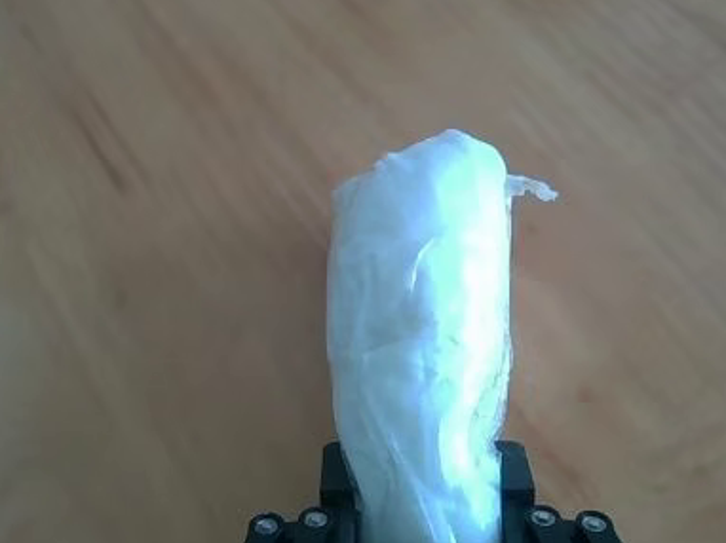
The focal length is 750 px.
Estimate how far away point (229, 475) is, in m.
0.198
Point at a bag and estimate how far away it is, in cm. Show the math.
Location: (424, 346)
Opposite edges: (329, 361), (509, 375)
Apparent span = sqrt((509 - 329)^2 + (375 - 361)^2) = 181 px
Physical span ≈ 4.1 cm
Depth = focal length * physical span / apparent span = 750 * 4.1 / 181 = 17.0 cm
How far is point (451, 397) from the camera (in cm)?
15.6
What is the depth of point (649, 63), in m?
0.251
